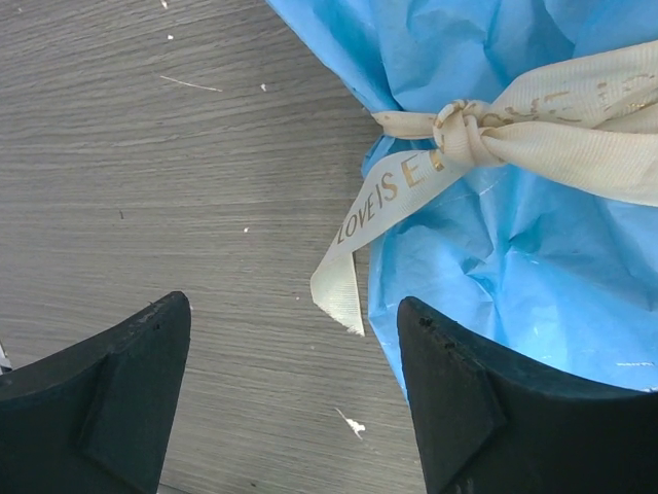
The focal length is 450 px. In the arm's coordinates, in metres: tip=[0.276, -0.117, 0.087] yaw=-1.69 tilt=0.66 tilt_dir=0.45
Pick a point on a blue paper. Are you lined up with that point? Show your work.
Blue paper: at (573, 273)
Going straight down, the gripper lands at: (337, 257)
Error right in the picture ≈ 0.084 m
Error up in the picture ≈ 0.014 m (as if seen from straight overhead; perspective puts the point's pixel below the landing spot)
Picture right, in the arm's axes = (cos(yaw), sin(yaw)) = (cos(-1.69), sin(-1.69)) = (-0.119, -0.993)
Picture up, in the arm's axes = (-sin(yaw), cos(yaw)) = (0.993, -0.119)
Move = error right × picture right + error up × picture up = 0.084 × (-0.119, -0.993) + 0.014 × (0.993, -0.119) = (0.004, -0.085) m
Target = tip + move = (0.276, -0.117) + (0.004, -0.085) = (0.280, -0.202) m
Distance to move = √(0.004² + (-0.085)²) = 0.085 m
Lined up (within 0.02 m)? 0.085 ≥ 0.02, so no
